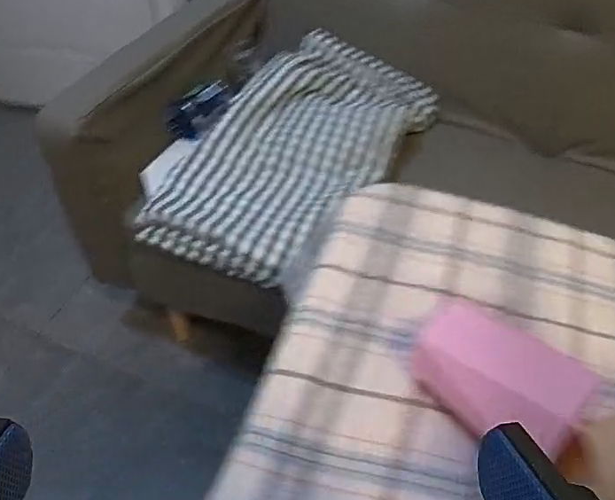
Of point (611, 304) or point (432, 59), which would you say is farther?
point (432, 59)

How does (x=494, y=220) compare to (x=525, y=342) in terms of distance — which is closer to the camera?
(x=525, y=342)

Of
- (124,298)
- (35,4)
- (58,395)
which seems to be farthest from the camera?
(35,4)

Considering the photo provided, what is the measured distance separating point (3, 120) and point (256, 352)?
4.133 feet

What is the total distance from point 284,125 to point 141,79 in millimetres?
228

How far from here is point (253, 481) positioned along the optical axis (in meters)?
0.256

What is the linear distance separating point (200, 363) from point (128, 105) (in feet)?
1.460

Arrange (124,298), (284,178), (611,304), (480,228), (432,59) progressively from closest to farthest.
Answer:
(611,304), (480,228), (284,178), (432,59), (124,298)

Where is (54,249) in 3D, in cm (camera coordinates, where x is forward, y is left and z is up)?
(111.4, 55.7, 0.4)

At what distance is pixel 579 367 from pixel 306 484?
0.151 meters

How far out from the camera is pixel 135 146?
790 mm

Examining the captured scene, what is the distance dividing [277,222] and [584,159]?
2.015 feet

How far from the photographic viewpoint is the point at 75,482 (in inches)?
28.59

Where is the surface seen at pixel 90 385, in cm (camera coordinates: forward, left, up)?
(86.4, 37.0, -23.2)

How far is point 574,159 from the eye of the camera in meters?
0.923

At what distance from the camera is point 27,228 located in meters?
1.168

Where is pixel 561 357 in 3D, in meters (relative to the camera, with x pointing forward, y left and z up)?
(0.254, -0.131, -0.053)

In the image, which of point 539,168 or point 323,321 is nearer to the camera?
point 323,321

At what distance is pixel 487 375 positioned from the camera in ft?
0.842

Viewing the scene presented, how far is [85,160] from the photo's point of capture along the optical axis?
2.298 feet

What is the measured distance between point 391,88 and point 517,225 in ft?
1.891

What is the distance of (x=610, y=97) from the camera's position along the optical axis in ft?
2.786

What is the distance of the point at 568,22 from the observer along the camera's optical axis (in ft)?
2.694
